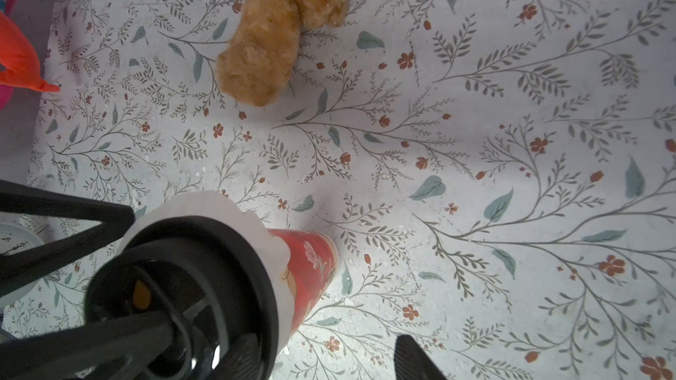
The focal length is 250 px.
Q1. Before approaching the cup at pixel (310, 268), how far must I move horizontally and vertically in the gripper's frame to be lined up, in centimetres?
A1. left: 1.2 cm, down: 3.2 cm

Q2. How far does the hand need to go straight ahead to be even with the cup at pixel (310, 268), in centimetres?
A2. 8.5 cm

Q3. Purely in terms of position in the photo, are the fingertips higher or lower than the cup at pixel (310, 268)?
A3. lower

